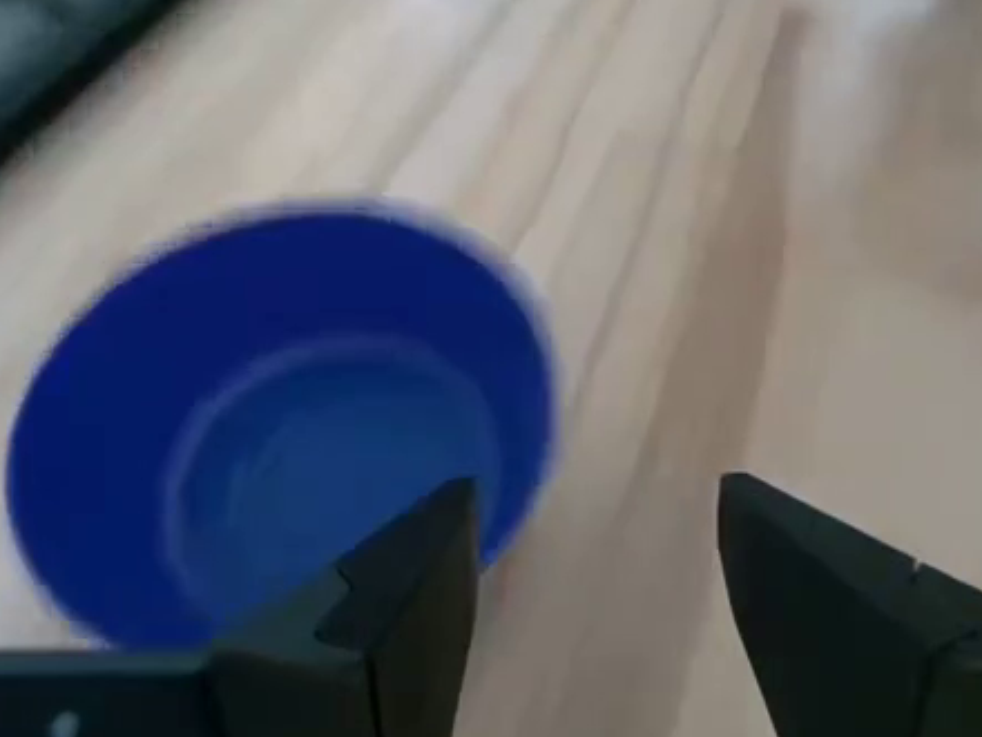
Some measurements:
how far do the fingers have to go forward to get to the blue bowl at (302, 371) 4.3 inches
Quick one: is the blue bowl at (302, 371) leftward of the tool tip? yes
